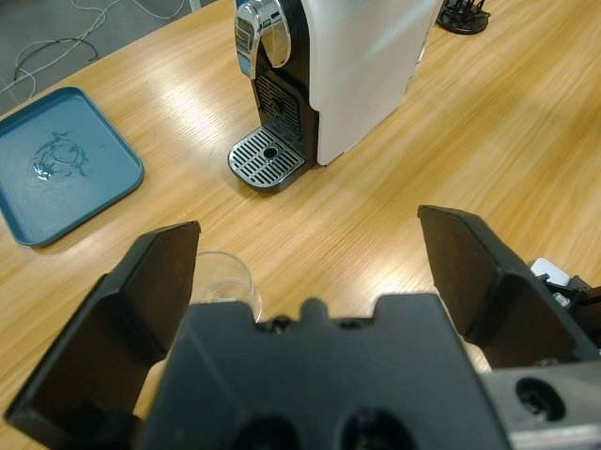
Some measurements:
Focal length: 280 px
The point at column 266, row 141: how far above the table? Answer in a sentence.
Measured up from the table, the point at column 266, row 141 is at 2.5 cm.
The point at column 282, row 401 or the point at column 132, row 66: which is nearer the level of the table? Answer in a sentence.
Of the point at column 282, row 401 and the point at column 132, row 66, the point at column 132, row 66 is lower.
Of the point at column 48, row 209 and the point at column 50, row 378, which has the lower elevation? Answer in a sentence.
The one that's lower is the point at column 48, row 209.
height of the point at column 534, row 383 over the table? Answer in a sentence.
Relative to the table, the height of the point at column 534, row 383 is 26.1 cm.
